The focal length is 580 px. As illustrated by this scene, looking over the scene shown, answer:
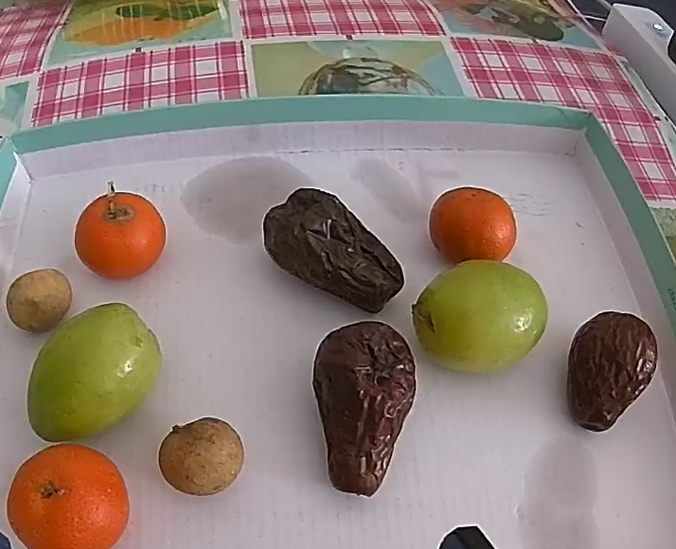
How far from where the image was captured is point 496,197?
0.230 metres

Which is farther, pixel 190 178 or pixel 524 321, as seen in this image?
pixel 190 178

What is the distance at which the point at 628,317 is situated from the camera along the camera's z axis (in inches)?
7.88

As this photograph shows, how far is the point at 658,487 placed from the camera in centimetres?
19.6

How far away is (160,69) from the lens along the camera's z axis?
1.005 feet

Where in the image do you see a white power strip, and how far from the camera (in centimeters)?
(668, 80), 33.4 centimeters

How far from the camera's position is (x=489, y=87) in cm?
31.6

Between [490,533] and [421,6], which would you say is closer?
[490,533]

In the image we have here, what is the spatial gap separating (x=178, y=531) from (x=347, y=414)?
6.8cm

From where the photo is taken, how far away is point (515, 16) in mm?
368

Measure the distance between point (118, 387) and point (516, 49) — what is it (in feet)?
1.006

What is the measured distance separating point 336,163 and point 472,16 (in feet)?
0.574

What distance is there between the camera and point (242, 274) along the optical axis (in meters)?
0.232

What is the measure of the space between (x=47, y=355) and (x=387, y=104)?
0.183 m

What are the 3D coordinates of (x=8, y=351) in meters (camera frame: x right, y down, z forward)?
(-0.131, 0.028, 0.204)

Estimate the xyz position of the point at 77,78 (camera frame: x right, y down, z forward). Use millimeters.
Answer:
(-145, -121, 303)

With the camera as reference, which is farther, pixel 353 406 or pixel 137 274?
pixel 137 274

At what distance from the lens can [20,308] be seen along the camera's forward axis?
198 millimetres
